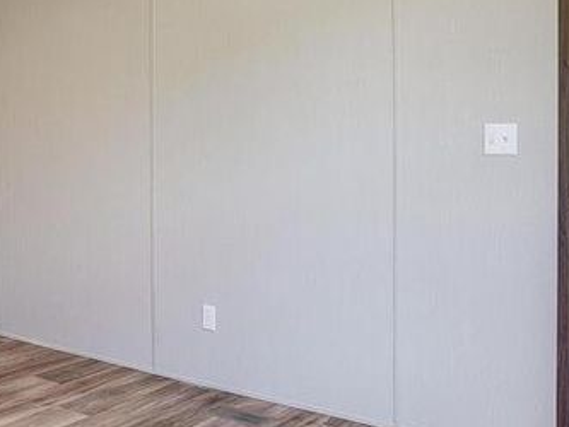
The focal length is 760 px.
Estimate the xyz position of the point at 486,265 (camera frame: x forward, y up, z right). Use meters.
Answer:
(3.08, -0.19, 0.75)

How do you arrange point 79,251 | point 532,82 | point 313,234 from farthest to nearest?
point 79,251
point 313,234
point 532,82

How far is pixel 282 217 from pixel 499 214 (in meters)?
0.96

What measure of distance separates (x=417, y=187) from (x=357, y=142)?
0.32m

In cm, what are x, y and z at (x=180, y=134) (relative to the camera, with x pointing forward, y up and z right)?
(381, 40, -54)

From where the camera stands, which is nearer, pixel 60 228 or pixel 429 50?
pixel 429 50

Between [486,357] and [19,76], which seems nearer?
[486,357]

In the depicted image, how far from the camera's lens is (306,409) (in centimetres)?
356

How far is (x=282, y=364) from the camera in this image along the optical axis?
3.61m

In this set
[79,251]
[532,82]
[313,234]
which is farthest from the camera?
[79,251]

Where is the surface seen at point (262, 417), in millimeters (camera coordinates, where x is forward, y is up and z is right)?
(3467, -891, -115)

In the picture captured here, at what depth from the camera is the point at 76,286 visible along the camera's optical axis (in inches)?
169

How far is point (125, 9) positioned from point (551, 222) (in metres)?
2.36

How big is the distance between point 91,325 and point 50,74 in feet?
4.83

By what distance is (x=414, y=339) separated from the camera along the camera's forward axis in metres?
3.26

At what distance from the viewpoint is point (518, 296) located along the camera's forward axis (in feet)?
9.96

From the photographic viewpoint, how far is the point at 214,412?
138 inches

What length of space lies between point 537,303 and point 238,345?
4.58 ft

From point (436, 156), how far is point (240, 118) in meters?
0.96

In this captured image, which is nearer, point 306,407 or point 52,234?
point 306,407

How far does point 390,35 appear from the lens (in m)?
3.19

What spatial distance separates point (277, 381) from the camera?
3.63 metres

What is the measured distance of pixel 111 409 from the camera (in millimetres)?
3498
